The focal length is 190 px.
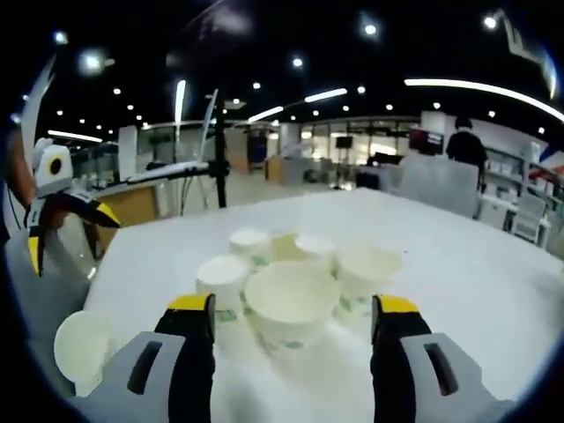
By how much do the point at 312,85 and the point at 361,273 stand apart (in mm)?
4834

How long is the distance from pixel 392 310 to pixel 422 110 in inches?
216.55

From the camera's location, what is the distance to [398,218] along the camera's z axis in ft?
1.79

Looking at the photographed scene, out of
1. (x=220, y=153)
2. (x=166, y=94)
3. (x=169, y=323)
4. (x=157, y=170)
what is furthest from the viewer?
(x=166, y=94)

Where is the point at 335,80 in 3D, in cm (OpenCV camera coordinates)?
(100.4, -303.8, 337.4)

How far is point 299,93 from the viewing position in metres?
4.32

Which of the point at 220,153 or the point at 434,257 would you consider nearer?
the point at 434,257

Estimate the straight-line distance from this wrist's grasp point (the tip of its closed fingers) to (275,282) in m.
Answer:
0.03

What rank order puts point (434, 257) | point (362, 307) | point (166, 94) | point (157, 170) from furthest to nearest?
1. point (166, 94)
2. point (157, 170)
3. point (434, 257)
4. point (362, 307)

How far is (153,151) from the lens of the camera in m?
4.70

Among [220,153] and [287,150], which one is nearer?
[220,153]

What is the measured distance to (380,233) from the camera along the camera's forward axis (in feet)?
1.44

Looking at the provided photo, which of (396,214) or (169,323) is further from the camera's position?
(396,214)

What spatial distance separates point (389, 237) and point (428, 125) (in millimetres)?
4995

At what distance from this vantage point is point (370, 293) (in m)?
0.16

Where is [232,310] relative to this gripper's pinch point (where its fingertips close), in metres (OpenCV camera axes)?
(-0.064, 0.032, 0.017)

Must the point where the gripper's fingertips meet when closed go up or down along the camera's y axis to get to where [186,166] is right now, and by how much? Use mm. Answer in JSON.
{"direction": "up", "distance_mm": 200}

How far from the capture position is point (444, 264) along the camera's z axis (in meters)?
0.28

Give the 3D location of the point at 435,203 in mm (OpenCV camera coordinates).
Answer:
(724, -53, 728)

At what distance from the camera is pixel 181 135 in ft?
15.94

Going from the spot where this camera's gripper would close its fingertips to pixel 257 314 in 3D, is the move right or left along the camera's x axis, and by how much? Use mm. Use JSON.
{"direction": "left", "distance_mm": 35}

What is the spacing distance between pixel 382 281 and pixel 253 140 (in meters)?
5.72

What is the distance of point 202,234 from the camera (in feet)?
1.31

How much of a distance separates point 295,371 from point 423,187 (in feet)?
3.25

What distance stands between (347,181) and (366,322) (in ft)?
17.00

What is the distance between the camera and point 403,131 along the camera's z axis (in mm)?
4292

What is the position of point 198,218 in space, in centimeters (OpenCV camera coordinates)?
(-27.4, 1.3, 50.4)
